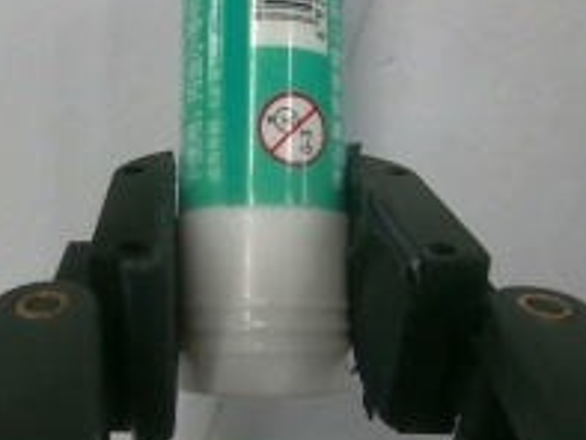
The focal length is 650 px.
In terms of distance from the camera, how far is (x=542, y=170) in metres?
0.141

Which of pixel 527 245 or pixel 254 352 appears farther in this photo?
pixel 527 245

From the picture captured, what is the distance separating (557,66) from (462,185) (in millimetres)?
32

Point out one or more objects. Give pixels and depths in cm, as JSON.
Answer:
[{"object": "tube", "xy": [266, 138], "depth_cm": 8.5}]

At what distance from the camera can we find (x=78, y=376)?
0.202 ft

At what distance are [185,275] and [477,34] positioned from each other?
0.094 metres

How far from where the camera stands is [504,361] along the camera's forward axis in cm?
7.2

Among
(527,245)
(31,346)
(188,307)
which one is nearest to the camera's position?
(31,346)

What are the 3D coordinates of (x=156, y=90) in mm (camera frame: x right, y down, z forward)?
(-31, -29, 145)

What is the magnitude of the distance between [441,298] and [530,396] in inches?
0.60

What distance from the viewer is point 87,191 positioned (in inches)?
5.54

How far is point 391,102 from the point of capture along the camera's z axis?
0.473ft

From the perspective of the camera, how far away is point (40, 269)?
0.138 m

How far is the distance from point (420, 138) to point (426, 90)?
0.035 ft

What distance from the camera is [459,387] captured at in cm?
8.1

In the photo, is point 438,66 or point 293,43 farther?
point 438,66

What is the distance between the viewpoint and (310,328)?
84 millimetres

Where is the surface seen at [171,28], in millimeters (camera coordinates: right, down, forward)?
(-28, -43, 148)
